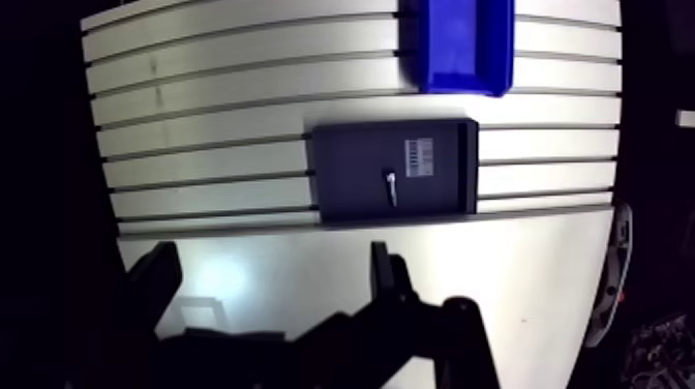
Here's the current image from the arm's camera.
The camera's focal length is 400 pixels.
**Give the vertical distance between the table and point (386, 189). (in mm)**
0 millimetres

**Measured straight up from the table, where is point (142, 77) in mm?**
0 millimetres

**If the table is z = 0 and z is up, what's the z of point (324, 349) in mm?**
432 millimetres

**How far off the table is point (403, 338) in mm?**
410 millimetres

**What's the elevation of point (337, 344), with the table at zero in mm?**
430 millimetres

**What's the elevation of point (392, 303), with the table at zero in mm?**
407 millimetres

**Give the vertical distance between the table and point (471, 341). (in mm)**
425 millimetres

